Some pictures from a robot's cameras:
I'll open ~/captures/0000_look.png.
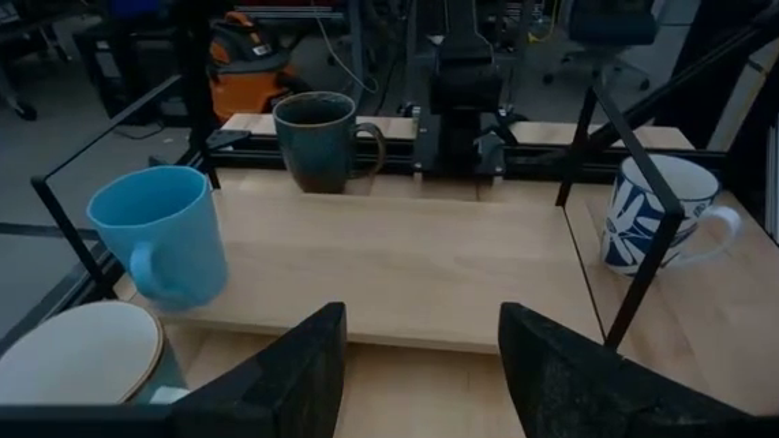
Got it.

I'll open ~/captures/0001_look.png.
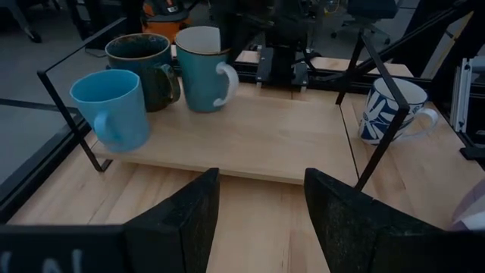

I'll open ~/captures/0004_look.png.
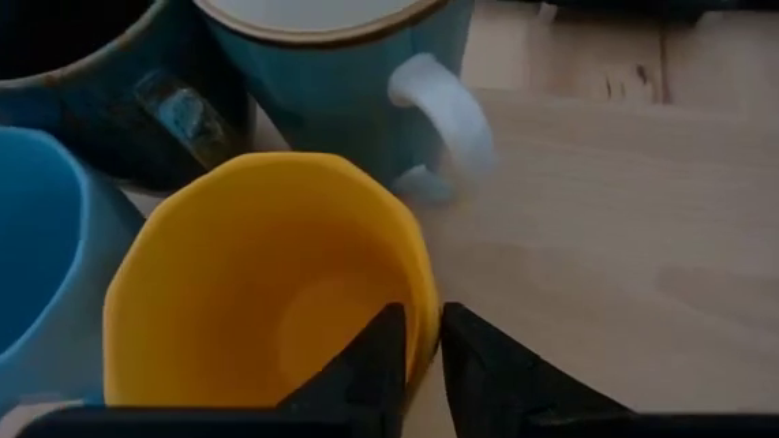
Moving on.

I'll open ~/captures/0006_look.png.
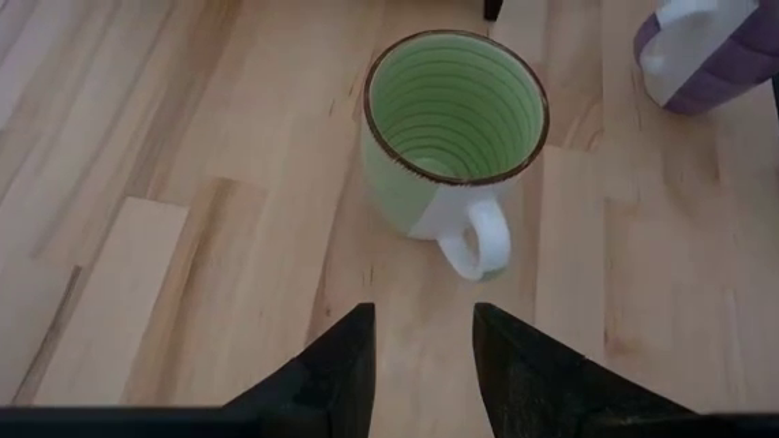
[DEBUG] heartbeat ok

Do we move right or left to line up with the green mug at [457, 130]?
right

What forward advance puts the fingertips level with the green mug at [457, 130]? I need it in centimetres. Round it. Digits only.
17

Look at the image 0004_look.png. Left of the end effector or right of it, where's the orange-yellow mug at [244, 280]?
left

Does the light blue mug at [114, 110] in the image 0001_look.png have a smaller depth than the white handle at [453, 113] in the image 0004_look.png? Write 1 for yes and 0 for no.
0

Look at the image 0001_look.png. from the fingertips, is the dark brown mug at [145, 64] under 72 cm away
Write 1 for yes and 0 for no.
1

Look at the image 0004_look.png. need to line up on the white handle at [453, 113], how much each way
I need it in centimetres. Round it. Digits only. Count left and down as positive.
(-1, -5)

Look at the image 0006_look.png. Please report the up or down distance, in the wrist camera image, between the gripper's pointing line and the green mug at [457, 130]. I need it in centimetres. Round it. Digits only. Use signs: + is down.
-3

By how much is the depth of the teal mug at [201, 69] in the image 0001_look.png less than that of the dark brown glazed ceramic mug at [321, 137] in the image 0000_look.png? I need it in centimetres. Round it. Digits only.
14

